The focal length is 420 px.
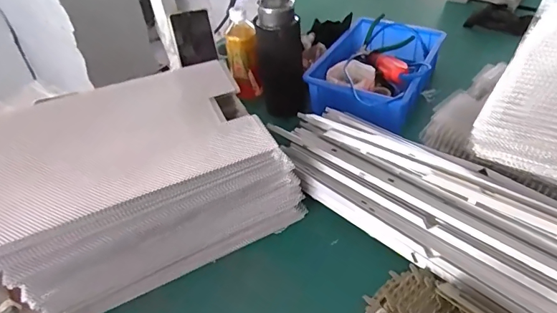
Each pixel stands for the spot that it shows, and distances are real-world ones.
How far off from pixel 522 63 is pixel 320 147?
0.321 m

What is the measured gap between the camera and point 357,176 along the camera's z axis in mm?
615

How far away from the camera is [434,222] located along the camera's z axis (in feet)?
1.781

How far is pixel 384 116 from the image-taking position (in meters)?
0.741

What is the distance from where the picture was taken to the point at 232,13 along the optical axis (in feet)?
2.692

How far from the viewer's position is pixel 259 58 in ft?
2.713

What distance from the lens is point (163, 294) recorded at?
603 mm

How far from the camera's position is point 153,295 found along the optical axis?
59.9cm

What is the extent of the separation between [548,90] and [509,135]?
9.1 cm

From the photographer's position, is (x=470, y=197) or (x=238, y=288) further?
(x=238, y=288)

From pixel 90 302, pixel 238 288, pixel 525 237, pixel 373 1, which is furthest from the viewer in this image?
pixel 373 1

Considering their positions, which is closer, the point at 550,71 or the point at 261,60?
the point at 550,71

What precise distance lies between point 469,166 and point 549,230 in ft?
0.522

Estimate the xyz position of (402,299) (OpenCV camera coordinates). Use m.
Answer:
(0.152, 0.175, 0.502)

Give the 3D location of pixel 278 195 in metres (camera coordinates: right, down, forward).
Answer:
(0.001, 0.056, 0.606)

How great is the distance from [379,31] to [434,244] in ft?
1.881

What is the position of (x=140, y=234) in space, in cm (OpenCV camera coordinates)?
(-16.4, 9.3, 52.9)

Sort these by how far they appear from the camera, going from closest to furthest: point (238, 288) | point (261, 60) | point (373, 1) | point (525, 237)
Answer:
point (525, 237) < point (238, 288) < point (261, 60) < point (373, 1)

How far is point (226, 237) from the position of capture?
23.72 inches

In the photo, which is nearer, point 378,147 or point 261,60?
point 378,147

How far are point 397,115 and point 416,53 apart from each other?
261 mm

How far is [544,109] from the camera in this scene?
0.479 m

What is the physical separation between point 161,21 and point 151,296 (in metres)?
0.487
